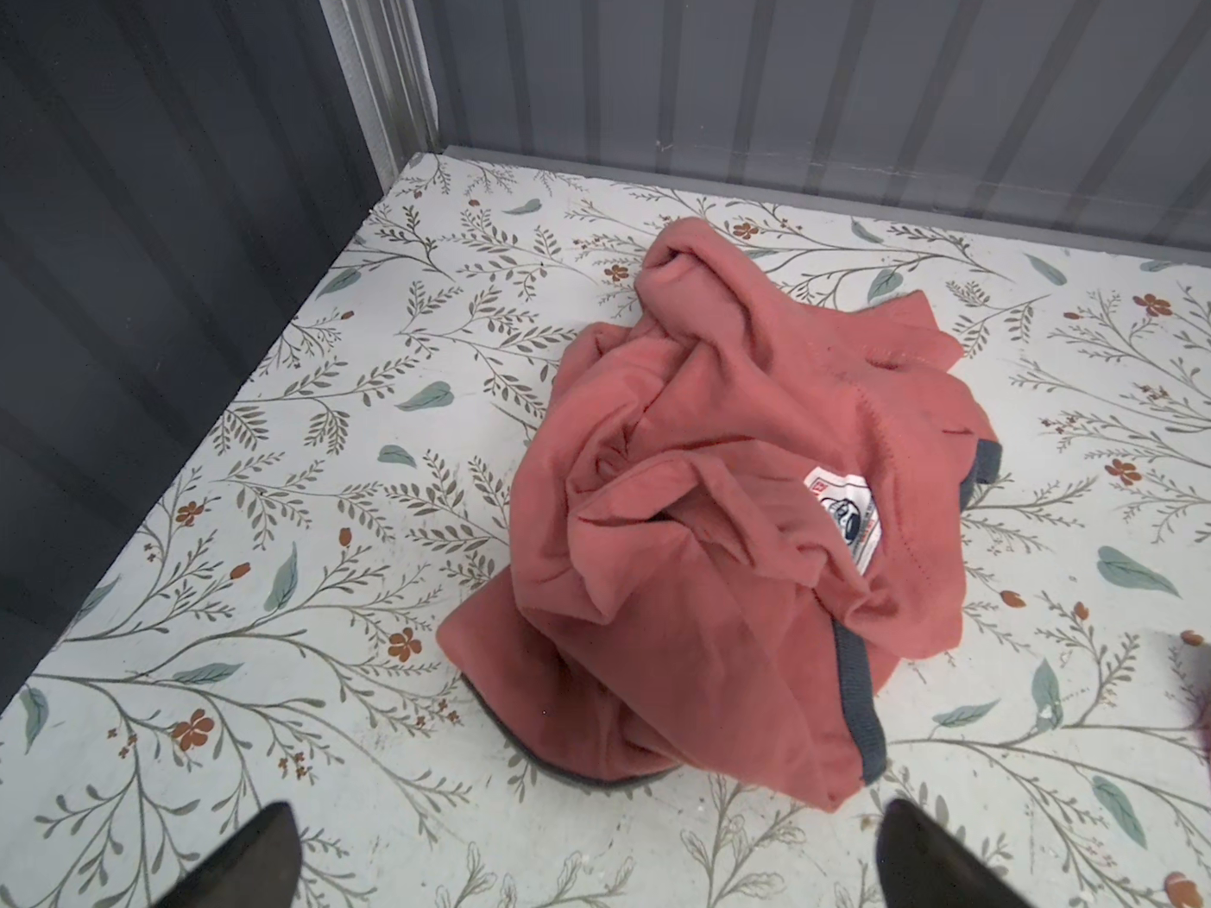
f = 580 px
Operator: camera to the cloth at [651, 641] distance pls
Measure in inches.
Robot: Around 7.4in
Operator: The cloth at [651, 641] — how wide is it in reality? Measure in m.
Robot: Around 0.189m
